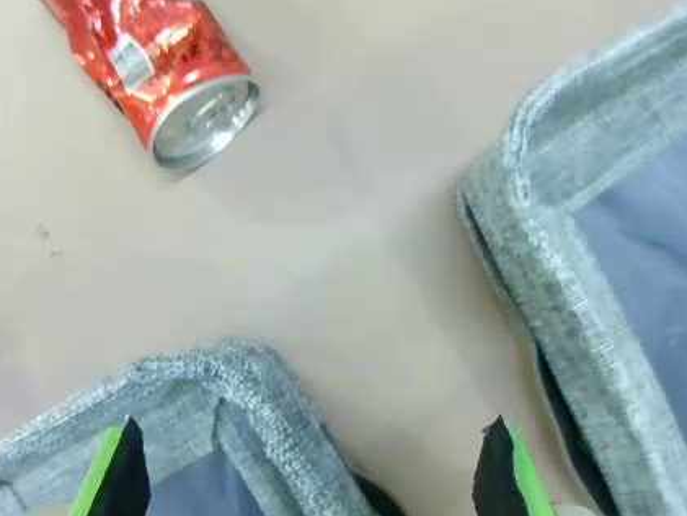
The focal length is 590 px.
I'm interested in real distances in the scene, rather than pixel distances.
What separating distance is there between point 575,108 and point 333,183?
10.2 cm

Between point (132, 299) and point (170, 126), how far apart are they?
7.8 centimetres

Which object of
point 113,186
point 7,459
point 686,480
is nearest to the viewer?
point 7,459

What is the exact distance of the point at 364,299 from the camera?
0.778 feet

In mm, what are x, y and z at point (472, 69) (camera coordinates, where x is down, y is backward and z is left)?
(-83, -249, -58)

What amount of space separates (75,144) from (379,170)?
140 millimetres

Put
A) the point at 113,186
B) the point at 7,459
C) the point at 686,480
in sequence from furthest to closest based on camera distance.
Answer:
the point at 113,186
the point at 686,480
the point at 7,459

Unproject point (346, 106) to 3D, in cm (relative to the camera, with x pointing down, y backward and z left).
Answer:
(-6.5, -24.9, -0.2)

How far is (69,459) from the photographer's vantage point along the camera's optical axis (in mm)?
214

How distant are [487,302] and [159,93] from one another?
151 mm

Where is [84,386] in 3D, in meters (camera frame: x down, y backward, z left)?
(0.056, -0.238, 0.113)

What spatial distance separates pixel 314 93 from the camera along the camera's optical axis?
0.251 metres

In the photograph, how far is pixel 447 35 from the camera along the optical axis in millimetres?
252

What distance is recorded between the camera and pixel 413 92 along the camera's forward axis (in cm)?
24.9

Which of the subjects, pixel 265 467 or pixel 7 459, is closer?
pixel 7 459

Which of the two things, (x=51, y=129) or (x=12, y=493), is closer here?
(x=12, y=493)

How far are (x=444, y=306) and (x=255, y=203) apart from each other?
89mm

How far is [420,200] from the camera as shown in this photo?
0.242 m

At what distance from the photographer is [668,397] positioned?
21.9cm

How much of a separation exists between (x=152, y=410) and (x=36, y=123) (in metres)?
0.153

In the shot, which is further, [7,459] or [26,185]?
[26,185]

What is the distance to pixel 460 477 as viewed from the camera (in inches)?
8.86

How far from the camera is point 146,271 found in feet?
0.798
